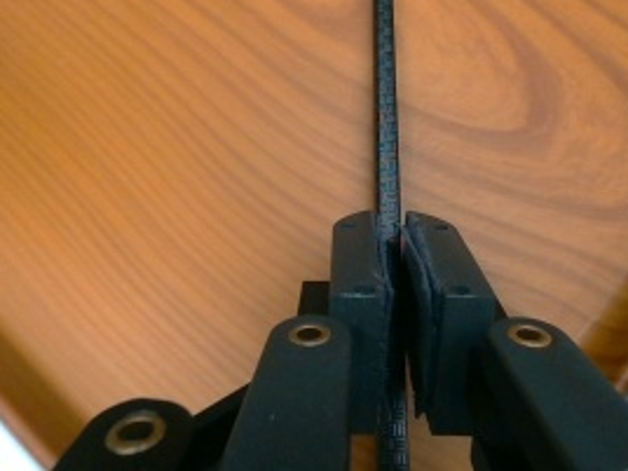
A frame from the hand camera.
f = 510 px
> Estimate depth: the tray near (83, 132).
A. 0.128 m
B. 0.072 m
A
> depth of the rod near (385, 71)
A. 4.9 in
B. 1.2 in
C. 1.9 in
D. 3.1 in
A
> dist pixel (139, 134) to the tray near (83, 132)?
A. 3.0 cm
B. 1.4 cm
B
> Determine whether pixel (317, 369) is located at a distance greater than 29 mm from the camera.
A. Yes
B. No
A
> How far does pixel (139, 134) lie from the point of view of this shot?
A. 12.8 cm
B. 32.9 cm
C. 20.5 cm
A
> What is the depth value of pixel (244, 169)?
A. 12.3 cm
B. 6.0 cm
A
